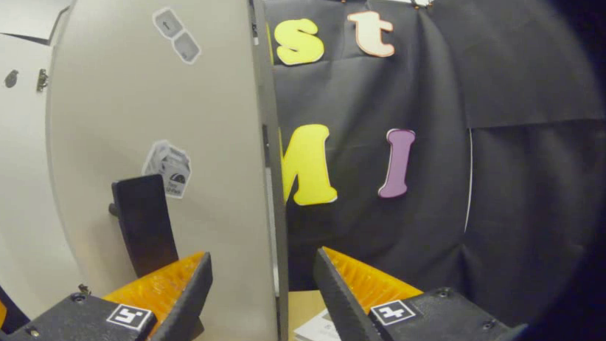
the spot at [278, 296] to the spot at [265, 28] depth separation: 0.062 metres
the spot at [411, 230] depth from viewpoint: 0.913 metres
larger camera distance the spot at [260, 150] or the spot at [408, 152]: the spot at [408, 152]
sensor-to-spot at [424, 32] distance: 0.780 metres
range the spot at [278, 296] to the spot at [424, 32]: 1.180 metres
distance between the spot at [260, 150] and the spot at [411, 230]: 0.878 metres
